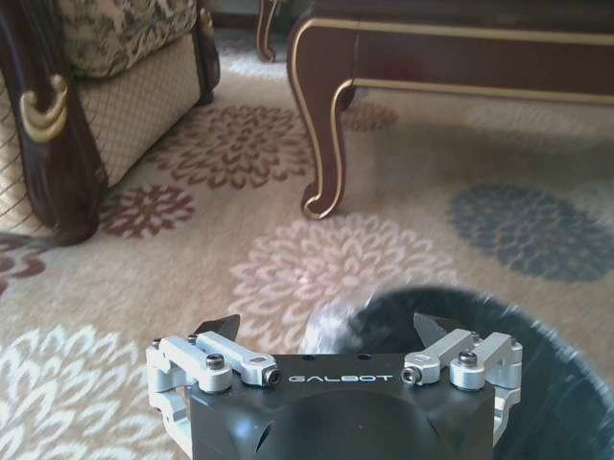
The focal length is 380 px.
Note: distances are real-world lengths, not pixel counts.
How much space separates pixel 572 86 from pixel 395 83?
0.953 ft

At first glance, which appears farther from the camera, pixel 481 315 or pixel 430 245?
pixel 430 245

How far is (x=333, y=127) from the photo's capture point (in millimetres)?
726

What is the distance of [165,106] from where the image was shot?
106.3cm

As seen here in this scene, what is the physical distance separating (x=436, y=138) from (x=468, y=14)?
0.671 m

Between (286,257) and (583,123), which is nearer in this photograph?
(286,257)

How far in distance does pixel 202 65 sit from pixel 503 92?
0.983m

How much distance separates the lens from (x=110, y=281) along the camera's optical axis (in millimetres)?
690

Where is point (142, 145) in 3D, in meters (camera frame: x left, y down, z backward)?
(0.424, -0.233, -0.966)

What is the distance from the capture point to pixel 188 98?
1216 millimetres

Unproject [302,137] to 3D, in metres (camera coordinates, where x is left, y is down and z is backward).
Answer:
(0.017, -0.311, -1.194)

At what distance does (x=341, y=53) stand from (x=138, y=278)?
541mm

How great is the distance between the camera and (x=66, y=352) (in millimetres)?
572

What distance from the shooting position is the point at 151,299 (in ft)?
2.167

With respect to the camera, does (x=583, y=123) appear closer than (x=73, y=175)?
No

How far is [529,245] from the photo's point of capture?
0.811m

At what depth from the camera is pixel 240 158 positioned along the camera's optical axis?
1073 mm

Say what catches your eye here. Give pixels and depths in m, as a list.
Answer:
- bin (547, 384): 0.298 m
- curved table leg (331, 134): 0.734 m
